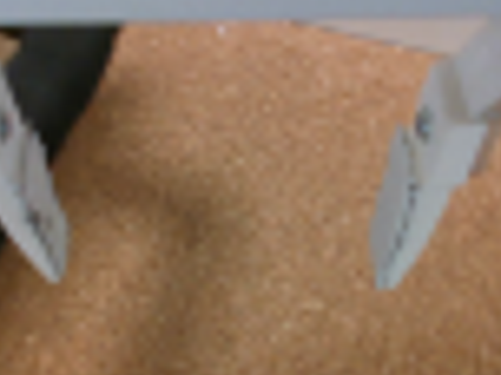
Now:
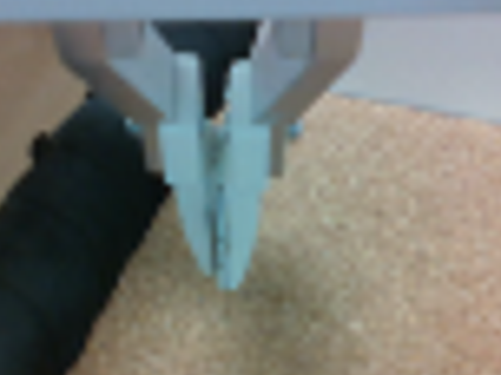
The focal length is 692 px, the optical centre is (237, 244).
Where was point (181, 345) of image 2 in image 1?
out of view
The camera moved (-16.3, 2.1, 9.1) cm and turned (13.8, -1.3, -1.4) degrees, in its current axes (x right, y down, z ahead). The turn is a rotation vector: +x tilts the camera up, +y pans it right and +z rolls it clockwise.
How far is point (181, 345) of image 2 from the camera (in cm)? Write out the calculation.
In image 1: out of view, so can't triangulate
Estimated depth ≈ 30.8 cm
